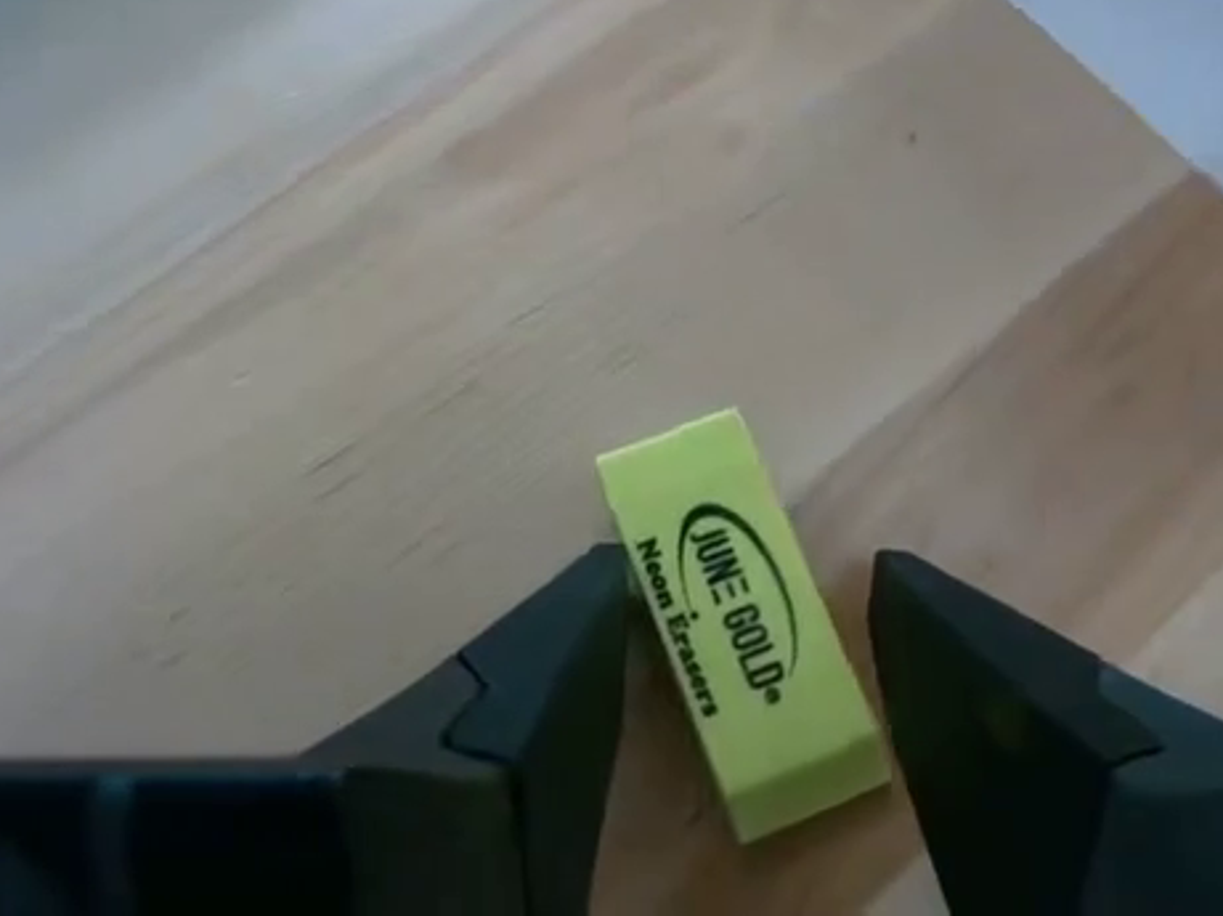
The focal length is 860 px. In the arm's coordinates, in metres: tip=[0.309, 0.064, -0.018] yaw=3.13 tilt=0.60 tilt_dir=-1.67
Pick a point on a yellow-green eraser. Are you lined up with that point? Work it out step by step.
Yellow-green eraser: pixel (733, 619)
Spot straight below the gripper: (764, 595)
Error right in the image ≈ -0.005 m
Error up in the image ≈ -0.004 m
Image right, in the arm's axes = (cos(yaw), sin(yaw)) = (cos(3.13), sin(3.13)) = (-1.000, 0.012)
Image up, in the arm's axes = (-sin(yaw), cos(yaw)) = (-0.012, -1.000)
Move = error right * image right + error up * image up = -0.005 * (-1.000, 0.012) + (-0.004) * (-0.012, -1.000) = (0.005, 0.004) m
Target = tip + move = (0.309, 0.064) + (0.005, 0.004) = (0.314, 0.068) m
Distance to move = sqrt(0.005^2 + 0.004^2) = 0.006 m
Lined up (within 0.02 m)? 0.006 < 0.02, so yes
